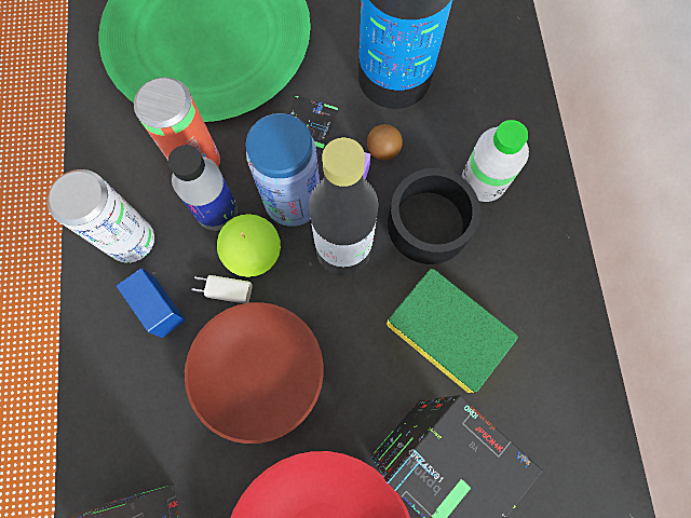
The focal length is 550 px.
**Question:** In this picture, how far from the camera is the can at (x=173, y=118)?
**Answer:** 50.4 centimeters.

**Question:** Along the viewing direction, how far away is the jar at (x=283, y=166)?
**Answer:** 48.2 centimeters.

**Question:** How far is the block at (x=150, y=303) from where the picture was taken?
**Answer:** 54.8 centimeters.

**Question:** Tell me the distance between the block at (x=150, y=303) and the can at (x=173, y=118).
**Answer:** 18.1 centimeters.

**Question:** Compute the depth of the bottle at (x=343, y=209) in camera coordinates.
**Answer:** 44.0 centimeters.

